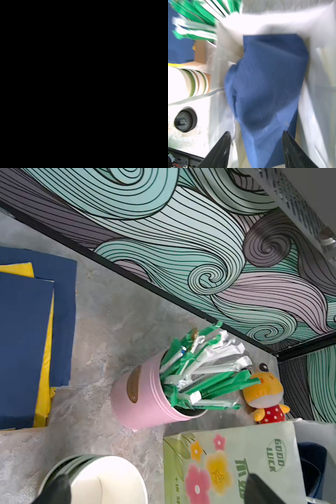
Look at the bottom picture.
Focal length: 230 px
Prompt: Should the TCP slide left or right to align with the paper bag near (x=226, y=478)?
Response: Right

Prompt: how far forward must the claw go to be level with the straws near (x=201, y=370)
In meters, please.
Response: Approx. 0.243 m

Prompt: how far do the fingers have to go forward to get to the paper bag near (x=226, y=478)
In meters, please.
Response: Approx. 0.153 m

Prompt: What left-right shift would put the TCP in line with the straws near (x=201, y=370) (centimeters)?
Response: Right by 7.1 cm

